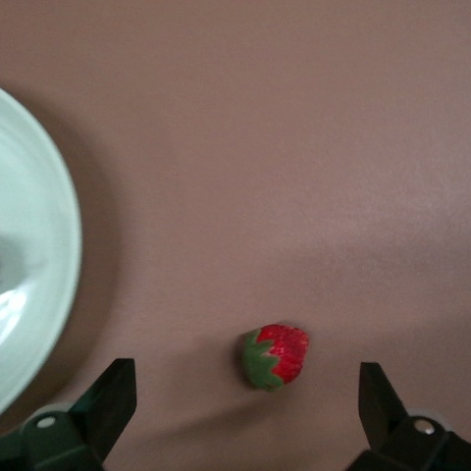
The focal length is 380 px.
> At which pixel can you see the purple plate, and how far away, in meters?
not visible
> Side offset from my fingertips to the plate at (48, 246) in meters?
0.103 metres to the left
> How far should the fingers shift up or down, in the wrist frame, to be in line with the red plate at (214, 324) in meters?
not in frame
